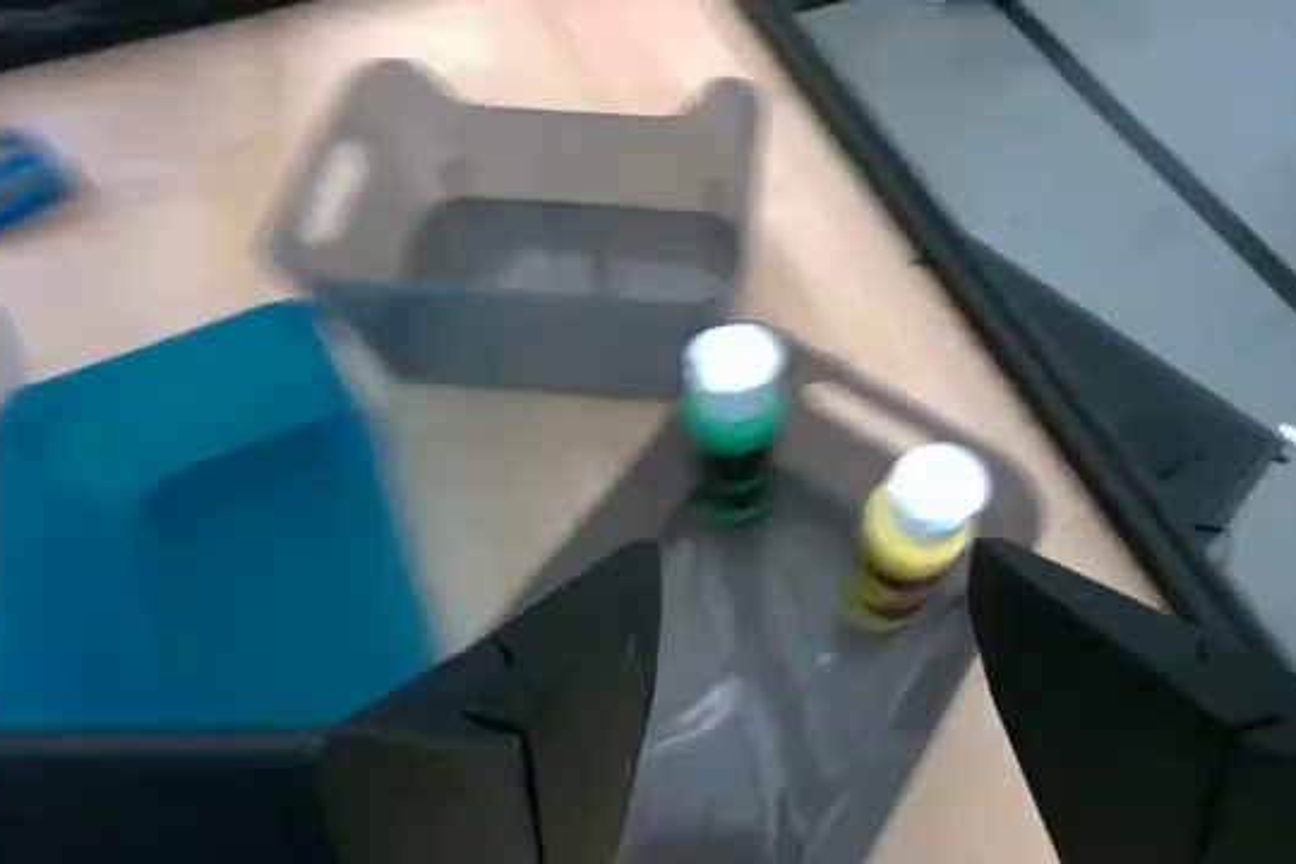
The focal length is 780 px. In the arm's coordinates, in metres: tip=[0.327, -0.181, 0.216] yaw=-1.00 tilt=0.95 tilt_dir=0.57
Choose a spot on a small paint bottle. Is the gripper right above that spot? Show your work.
Small paint bottle: at (922, 507)
Where the gripper would land: (767, 802)
Gap right in the image: about 0.044 m
Gap up in the image: about 0.065 m
Image right, in the arm's axes = (cos(yaw), sin(yaw)) = (cos(-1.00), sin(-1.00)) = (0.540, -0.841)
Image up, in the arm's axes = (-sin(yaw), cos(yaw)) = (0.841, 0.540)
Move = gap right * image right + gap up * image up = 0.044 * (0.540, -0.841) + 0.065 * (0.841, 0.540) = (0.078, -0.002) m
New position = tip + move = (0.327, -0.181) + (0.078, -0.002) = (0.405, -0.183) m
Distance to move = sqrt(0.078^2 + (-0.002)^2) = 0.078 m
Lined up (within 0.02 m)? 0.078 >= 0.02, so no
